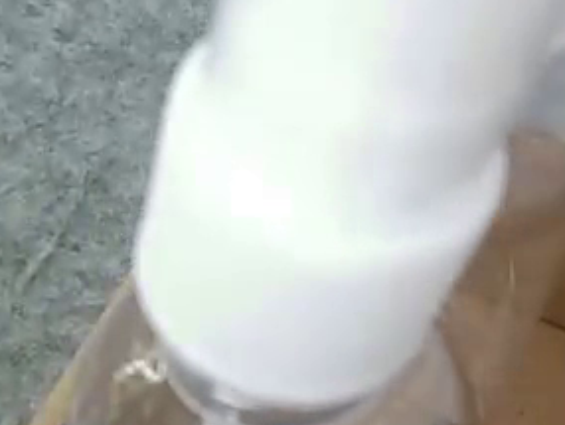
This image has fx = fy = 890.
Query: Distance of the spot at 60,50 from the lens?
(a) 23.0 in
(b) 45.1 in
(c) 11.8 in
Result: c
Query: Can you estimate how far the spot at 70,101 is from the spot at 16,20?
(a) 0.8 in
(b) 1.6 in
(c) 1.1 in
(d) 0.6 in
Result: b
Query: Distance of the spot at 97,42 from the lens?
(a) 2.7 in
(b) 5.7 in
(c) 11.9 in
Result: c
Query: What's the camera's distance to the spot at 70,101?
(a) 24.4 in
(b) 11.3 in
Result: b
Query: distance camera the spot at 40,68
(a) 11.6 in
(b) 8.0 in
Result: a
Query: Q: distance between the spot at 97,42 and the spot at 76,14?
Result: 0.6 in.
Query: How far does the spot at 66,38 lie from the point of view of this shot?
(a) 6.8 in
(b) 11.9 in
Result: b
Query: What's the depth of the spot at 76,14 in this frame?
(a) 12.1 in
(b) 26.5 in
(c) 5.6 in
Result: a
